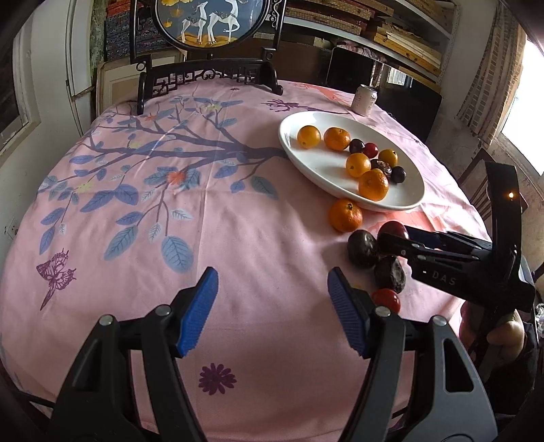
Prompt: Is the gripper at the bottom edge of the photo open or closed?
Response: It is open, with its jaws spread apart.

Prompt: what is distance between the dark stand at (210, 74) and the red cherry tomato at (386, 299)
Response: 23.7 inches

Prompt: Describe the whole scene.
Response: A table covered with a pink, leaf-patterned cloth holds a white oval dish of orange and dark round fruits, with a few more fruits lying on the cloth. A black gripper's jaws reach in from the bottom edge, and a hand holds another black device at the right. A dark stand with a decorated round panel and some shelves are in the background.

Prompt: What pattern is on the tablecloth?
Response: Branches with blue leaves

